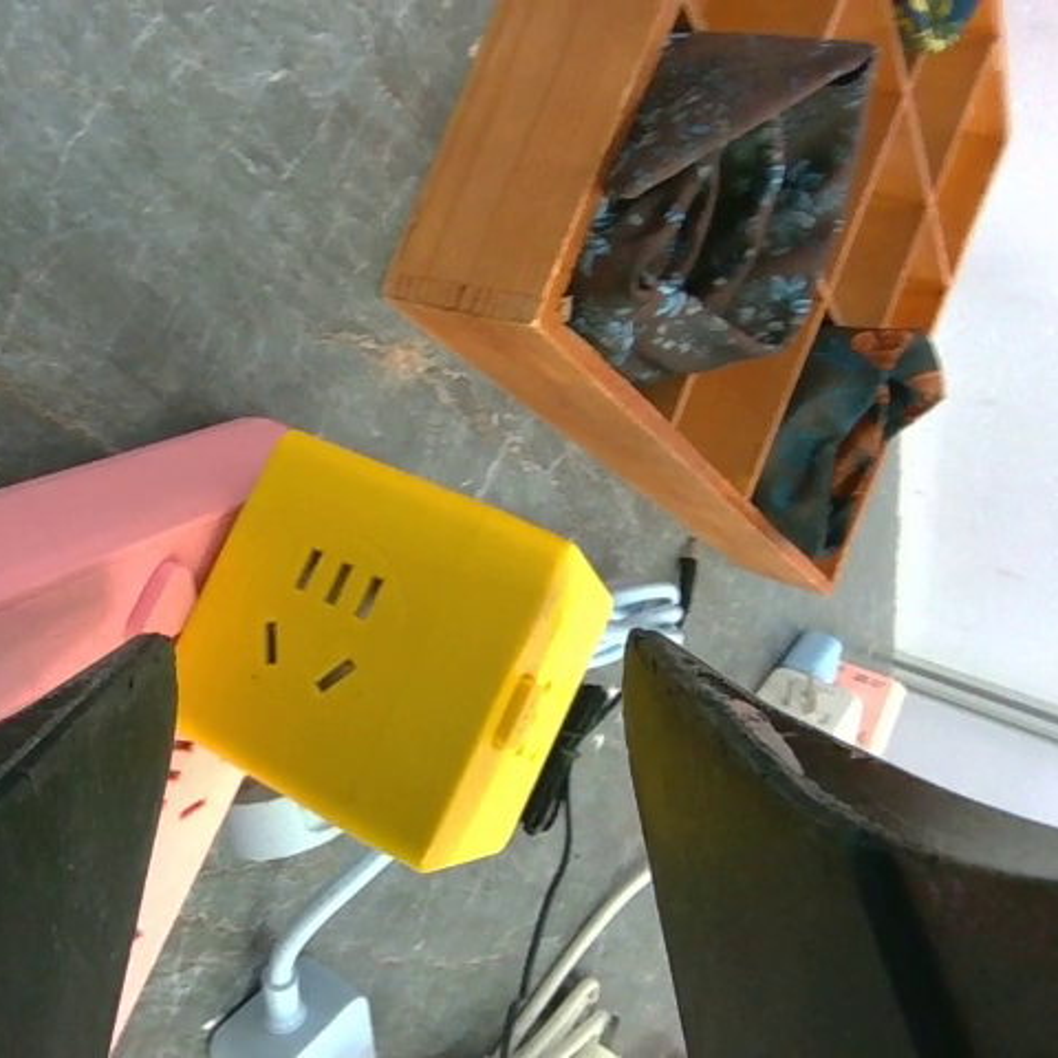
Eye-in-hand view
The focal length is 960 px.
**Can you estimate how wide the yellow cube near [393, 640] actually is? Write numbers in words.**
Seven centimetres.

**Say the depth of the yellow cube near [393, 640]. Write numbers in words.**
Sixteen centimetres.

